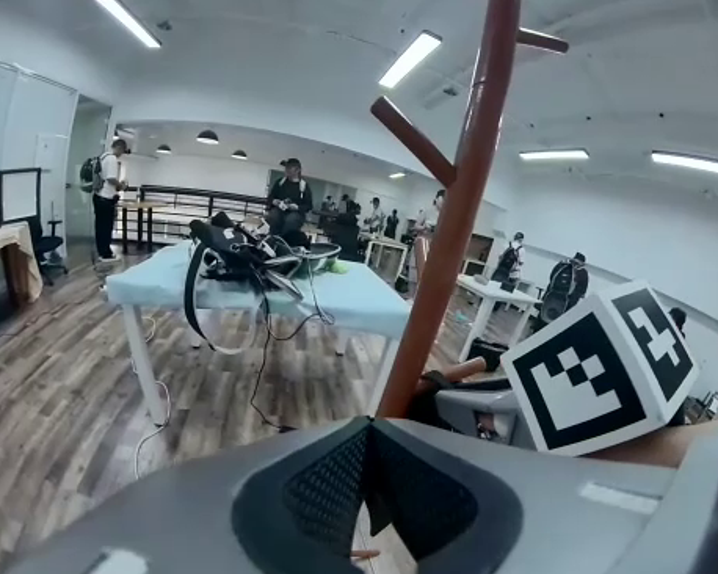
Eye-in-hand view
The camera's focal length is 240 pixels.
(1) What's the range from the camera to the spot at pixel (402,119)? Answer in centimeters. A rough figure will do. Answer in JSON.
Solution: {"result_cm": 17}
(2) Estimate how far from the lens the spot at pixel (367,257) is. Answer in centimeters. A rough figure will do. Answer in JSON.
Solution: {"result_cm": 416}
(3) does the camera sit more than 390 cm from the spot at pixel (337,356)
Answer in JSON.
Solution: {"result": false}
